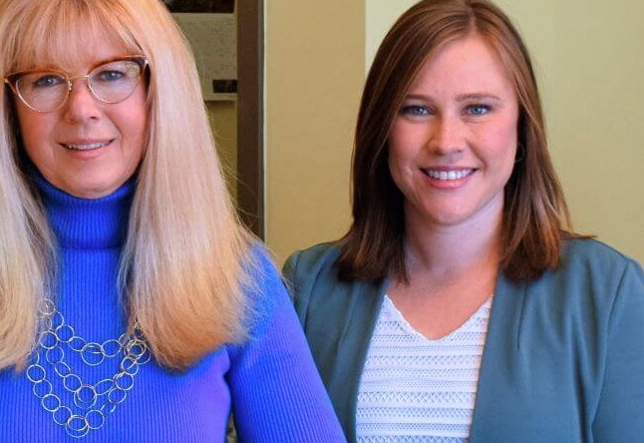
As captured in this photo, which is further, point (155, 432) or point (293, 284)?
point (293, 284)

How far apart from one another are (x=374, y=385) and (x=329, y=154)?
66.8 inches

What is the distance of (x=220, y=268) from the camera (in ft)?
6.96

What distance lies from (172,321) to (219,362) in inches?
3.7

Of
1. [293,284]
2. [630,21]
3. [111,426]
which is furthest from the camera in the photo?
[630,21]

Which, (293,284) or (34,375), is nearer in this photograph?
(34,375)

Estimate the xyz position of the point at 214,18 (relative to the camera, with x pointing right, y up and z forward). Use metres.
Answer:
(-0.42, 0.79, 6.12)

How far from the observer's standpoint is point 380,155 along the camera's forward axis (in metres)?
2.51

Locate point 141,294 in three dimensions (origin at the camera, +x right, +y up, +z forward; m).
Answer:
(-0.24, -0.10, 2.08)

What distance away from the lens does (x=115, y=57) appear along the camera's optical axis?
2088mm

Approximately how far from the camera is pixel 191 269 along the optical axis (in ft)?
6.89

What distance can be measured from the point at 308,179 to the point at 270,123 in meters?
0.18

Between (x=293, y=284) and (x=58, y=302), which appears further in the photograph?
(x=293, y=284)

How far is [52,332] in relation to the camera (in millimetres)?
2082

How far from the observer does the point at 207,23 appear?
20.1 ft

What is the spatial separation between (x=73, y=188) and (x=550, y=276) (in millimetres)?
763

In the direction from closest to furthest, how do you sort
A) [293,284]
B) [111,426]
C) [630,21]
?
[111,426]
[293,284]
[630,21]

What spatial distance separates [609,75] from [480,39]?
227cm

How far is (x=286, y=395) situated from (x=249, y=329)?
0.34 ft

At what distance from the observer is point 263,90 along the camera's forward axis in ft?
13.5

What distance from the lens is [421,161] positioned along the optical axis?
2419mm

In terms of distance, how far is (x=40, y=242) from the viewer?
2143 millimetres

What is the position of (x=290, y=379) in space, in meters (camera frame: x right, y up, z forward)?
(-0.04, -0.21, 2.12)
